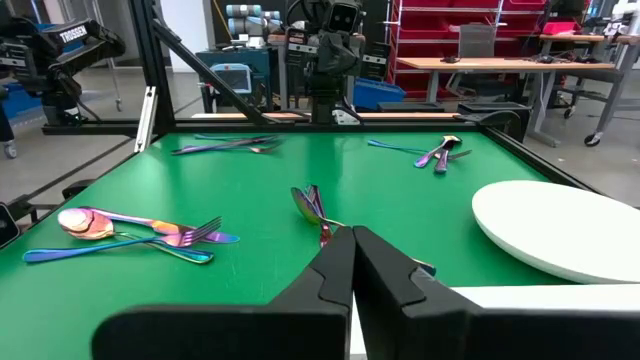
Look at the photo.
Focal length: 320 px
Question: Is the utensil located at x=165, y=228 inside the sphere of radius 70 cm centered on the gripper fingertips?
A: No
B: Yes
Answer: B

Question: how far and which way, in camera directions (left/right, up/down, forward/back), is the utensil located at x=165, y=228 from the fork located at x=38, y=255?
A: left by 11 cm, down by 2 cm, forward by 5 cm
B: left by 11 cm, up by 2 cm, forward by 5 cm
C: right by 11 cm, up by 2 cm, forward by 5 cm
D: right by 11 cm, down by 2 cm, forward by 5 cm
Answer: C

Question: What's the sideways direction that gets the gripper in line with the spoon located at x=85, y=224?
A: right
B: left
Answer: B

